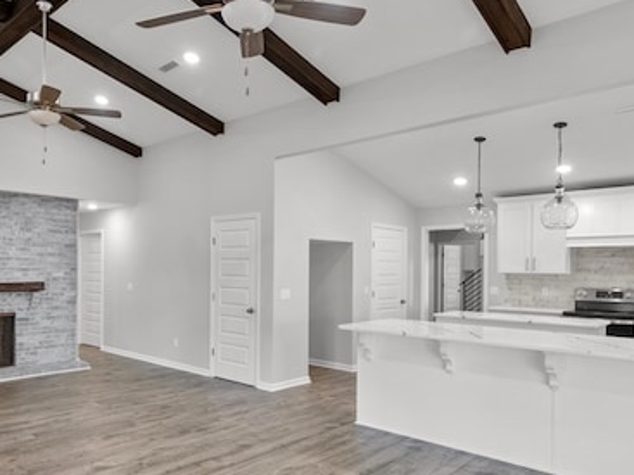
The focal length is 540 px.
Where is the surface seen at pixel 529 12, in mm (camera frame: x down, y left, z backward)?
(-1589, -1482, -4163)

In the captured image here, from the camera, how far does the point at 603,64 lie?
159 inches

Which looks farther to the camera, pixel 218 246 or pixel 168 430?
pixel 218 246

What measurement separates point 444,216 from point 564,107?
3365 millimetres

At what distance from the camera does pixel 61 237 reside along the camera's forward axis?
23.8 feet

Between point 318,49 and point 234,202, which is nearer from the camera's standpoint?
point 318,49

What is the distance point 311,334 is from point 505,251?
293cm

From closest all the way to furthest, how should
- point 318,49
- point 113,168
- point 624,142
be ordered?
point 318,49 < point 624,142 < point 113,168

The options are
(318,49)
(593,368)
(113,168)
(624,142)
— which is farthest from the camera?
(113,168)

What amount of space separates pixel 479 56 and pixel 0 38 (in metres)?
4.27

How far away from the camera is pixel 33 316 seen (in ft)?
22.6

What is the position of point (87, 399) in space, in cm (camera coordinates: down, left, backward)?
(176, 248, -549)

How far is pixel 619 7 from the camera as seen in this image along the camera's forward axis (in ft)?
13.1

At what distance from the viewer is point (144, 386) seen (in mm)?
6150

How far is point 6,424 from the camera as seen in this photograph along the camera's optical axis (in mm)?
4563

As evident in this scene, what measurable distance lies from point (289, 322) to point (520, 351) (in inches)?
115

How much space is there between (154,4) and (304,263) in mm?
3343

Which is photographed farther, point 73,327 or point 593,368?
point 73,327

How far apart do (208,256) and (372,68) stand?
3167 mm

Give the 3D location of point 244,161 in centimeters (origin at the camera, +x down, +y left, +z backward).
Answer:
(-92, 91, -656)

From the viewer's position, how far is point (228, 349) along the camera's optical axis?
6611 mm

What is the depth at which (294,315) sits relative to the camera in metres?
6.49

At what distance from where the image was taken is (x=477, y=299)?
32.0 feet
